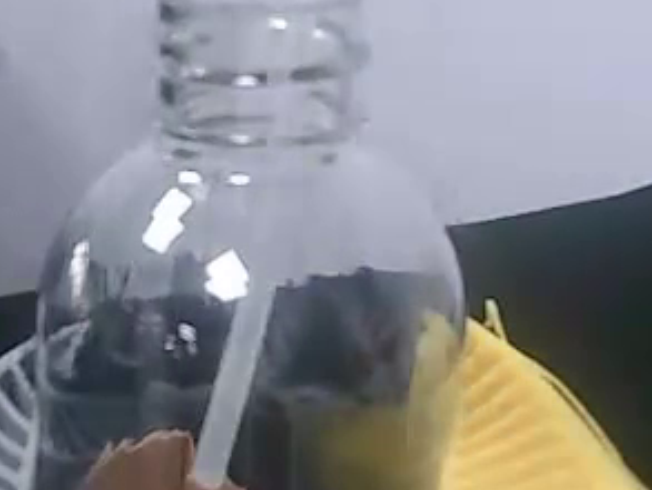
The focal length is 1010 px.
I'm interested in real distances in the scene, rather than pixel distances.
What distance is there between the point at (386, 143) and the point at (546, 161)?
about 23.5 centimetres

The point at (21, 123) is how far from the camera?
about 183.9 centimetres

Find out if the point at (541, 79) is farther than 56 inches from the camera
no

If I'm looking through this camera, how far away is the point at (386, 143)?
about 113.2 centimetres

